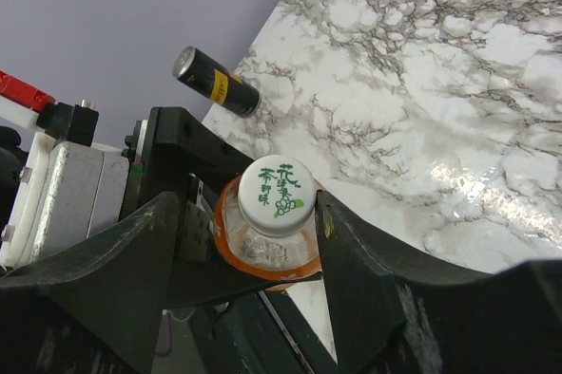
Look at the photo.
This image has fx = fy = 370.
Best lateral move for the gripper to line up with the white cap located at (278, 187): right.
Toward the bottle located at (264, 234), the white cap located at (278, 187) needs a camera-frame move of 0.005 meters left, 0.019 meters down and 0.004 meters forward.
